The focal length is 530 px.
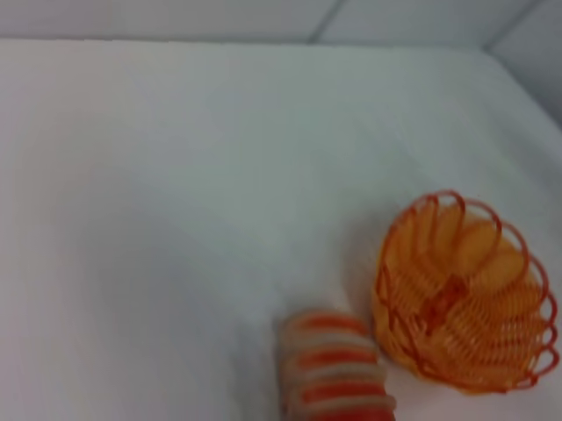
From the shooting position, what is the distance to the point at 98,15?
14.31 inches

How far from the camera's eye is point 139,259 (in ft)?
0.951

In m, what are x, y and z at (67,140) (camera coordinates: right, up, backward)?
(-0.120, 0.042, -0.312)

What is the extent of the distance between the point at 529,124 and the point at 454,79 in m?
0.129

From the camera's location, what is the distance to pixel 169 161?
34.3 centimetres

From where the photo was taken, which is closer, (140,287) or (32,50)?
(140,287)

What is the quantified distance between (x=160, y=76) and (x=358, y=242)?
188 millimetres

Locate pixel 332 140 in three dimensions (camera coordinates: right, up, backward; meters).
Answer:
(0.049, 0.062, -0.454)

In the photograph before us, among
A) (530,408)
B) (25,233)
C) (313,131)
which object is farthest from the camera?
(313,131)

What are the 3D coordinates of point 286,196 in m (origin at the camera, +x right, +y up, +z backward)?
(0.008, 0.012, -0.382)

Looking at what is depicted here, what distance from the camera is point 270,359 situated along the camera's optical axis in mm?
296

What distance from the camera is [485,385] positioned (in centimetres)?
31.0

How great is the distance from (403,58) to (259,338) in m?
0.449

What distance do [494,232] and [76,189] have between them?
0.305 meters

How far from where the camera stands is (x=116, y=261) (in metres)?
0.282

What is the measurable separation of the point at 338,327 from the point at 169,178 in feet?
0.456

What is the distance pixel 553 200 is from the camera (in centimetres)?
61.1

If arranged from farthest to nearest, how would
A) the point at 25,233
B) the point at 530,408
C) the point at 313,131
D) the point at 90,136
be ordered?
1. the point at 313,131
2. the point at 530,408
3. the point at 90,136
4. the point at 25,233

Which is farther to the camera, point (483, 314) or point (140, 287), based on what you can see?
point (483, 314)

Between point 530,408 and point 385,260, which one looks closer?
point 385,260

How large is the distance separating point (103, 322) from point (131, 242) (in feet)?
0.164

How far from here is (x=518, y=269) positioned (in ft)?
1.348

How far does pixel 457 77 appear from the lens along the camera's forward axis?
687 millimetres
